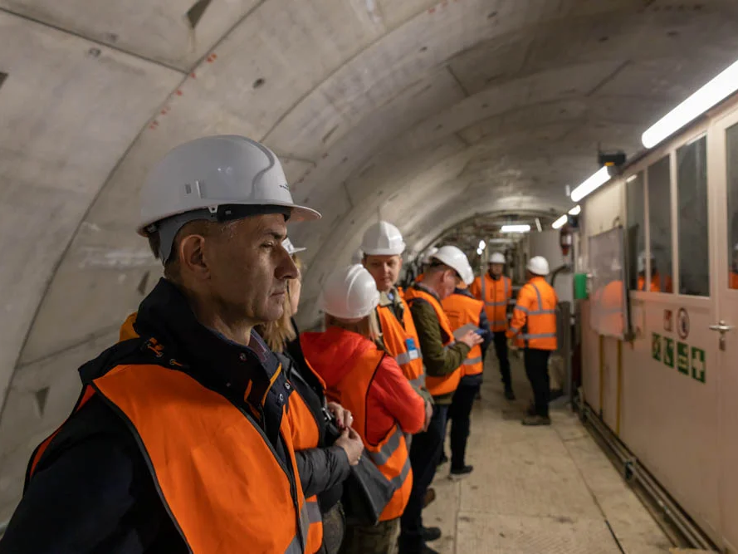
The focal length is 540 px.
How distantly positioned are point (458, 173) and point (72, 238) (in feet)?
23.1

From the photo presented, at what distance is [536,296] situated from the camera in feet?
21.0

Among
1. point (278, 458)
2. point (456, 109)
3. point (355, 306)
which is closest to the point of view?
point (278, 458)

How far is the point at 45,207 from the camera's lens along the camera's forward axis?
212 cm

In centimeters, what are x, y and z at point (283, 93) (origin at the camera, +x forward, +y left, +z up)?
(312, 49, 106)

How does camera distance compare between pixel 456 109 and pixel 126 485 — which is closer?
pixel 126 485

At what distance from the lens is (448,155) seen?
23.6 ft

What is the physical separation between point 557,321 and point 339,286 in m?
5.07

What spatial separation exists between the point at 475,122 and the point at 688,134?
2852 millimetres

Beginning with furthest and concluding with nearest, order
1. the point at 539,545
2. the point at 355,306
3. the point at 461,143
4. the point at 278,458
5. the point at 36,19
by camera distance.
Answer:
the point at 461,143, the point at 539,545, the point at 355,306, the point at 36,19, the point at 278,458

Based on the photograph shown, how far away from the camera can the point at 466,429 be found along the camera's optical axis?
4769 mm

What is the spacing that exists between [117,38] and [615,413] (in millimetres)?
5173

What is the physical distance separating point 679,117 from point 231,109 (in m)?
2.59

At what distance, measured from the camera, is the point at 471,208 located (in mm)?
13144

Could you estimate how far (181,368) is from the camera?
1.06m

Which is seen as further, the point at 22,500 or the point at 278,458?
the point at 278,458

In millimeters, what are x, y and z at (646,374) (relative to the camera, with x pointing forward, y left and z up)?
(4388, -2225, -779)

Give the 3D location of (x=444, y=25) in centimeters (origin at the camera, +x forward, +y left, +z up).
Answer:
(344, -48, 159)

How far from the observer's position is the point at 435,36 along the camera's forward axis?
3552 millimetres

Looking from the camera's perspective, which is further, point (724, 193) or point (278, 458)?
point (724, 193)

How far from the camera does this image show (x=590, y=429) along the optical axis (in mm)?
6104

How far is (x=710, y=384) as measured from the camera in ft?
10.6

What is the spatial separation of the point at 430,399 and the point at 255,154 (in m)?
2.22
